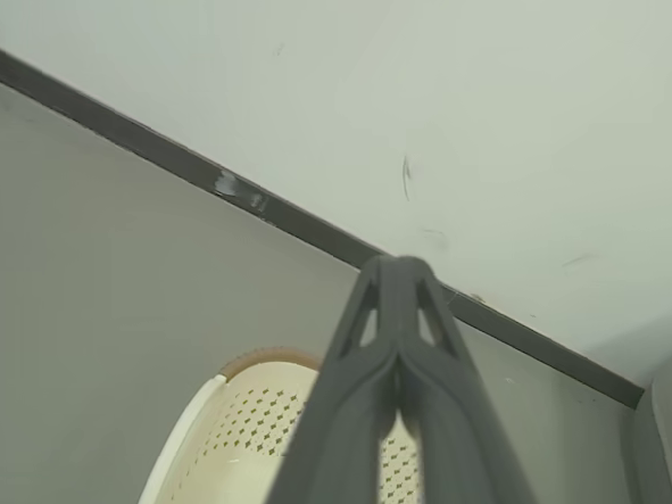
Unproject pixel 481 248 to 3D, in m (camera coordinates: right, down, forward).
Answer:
(0.191, -0.003, 0.720)

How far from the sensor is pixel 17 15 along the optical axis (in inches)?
26.50

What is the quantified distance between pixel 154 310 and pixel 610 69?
53.4 centimetres

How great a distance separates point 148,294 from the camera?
63.0cm

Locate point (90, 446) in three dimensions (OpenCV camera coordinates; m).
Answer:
(-0.205, 0.163, 0.513)

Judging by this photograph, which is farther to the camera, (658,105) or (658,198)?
(658,198)

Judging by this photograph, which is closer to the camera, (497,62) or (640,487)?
(497,62)

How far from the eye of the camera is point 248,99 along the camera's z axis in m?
0.66

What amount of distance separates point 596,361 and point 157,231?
24.78 inches

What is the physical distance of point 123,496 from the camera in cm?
49.9

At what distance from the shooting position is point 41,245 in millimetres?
616

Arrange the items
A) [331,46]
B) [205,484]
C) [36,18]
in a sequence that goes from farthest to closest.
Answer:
[36,18], [331,46], [205,484]

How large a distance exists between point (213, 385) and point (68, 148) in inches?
17.11

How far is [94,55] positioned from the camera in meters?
0.68

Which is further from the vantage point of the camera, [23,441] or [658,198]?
[658,198]

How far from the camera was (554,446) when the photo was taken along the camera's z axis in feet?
2.38

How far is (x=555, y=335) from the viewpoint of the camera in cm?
78.8

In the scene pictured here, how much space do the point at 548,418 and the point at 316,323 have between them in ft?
1.13

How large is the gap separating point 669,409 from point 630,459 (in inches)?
5.45

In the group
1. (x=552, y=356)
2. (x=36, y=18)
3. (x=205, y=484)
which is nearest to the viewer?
(x=205, y=484)

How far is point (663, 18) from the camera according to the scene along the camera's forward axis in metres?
0.48

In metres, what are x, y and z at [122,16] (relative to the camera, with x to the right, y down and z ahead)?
(-0.240, -0.265, 0.636)

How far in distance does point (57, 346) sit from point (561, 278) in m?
0.58
